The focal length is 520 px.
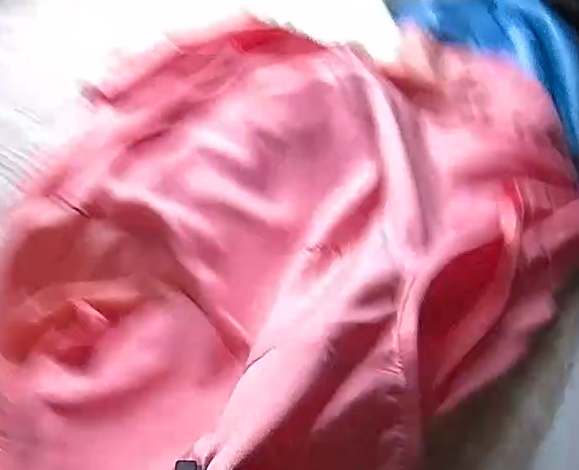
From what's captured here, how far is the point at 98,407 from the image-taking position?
185 mm

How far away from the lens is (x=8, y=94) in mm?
327

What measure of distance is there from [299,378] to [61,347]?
0.402 feet

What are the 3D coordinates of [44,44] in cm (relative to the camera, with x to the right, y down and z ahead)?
(-18.9, -16.5, 36.8)

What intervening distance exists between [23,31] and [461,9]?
1.227ft

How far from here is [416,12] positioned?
0.41 meters

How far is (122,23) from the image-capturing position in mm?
396

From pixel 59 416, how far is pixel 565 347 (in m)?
0.28

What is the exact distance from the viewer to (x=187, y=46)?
295 millimetres

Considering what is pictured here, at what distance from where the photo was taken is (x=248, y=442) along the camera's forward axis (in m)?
0.11

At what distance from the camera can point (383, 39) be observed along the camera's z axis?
0.40m

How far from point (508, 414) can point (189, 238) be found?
0.19 m

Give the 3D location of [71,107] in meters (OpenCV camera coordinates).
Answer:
(-0.144, -0.092, 0.324)

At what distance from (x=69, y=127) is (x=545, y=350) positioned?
32.7cm

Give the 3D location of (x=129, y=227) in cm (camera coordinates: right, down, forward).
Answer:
(-7.0, -0.5, 22.0)

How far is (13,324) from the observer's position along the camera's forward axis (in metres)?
0.20

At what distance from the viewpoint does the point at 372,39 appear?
39.8cm
